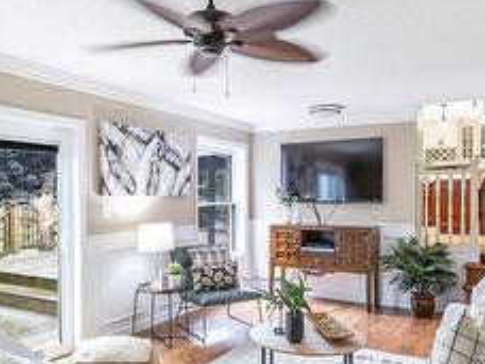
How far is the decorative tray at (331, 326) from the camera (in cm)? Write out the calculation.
Edges: (310, 311), (347, 341)
Real span ≈ 29.3 cm
Span in the image = sqrt((347 - 310)^2 + (341 - 311)^2) = 48 px
Focal length ≈ 470 px
Depth = focal length * real span / span in the image = 470 * 29.3 / 48 = 286.9 cm
